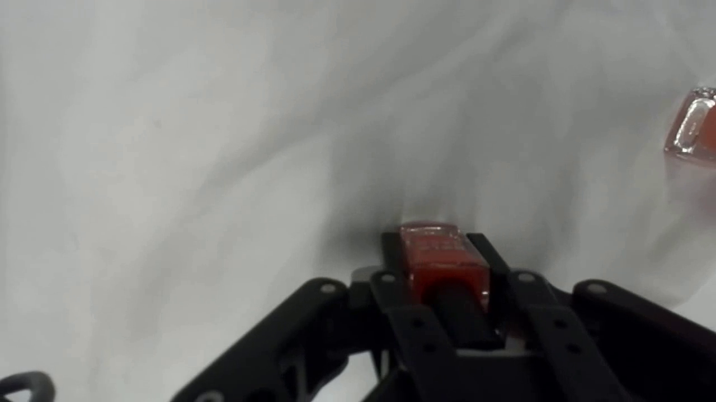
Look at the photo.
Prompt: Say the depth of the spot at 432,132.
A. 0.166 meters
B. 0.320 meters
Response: A. 0.166 meters

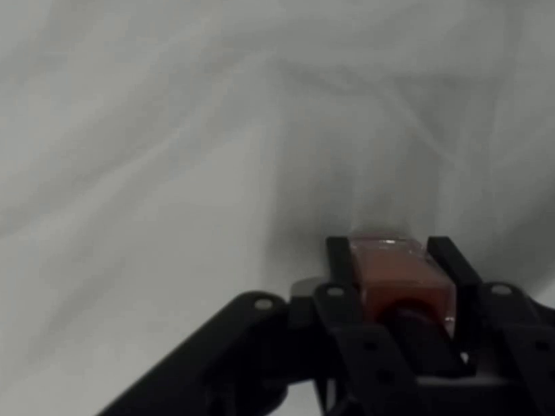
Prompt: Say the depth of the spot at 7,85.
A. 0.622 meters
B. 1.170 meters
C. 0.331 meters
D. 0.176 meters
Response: D. 0.176 meters

